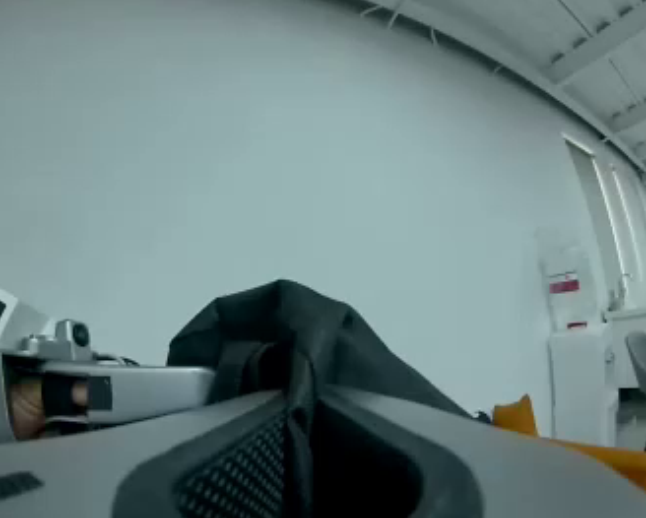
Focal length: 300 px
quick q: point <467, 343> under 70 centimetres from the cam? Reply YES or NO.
NO

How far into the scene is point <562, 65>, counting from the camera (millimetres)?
1833 millimetres

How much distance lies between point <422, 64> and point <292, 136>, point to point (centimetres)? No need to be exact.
106 centimetres

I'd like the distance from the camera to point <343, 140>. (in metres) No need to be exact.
1.08 metres

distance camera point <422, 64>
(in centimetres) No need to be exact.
144 centimetres

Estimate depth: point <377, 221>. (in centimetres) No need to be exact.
106 centimetres

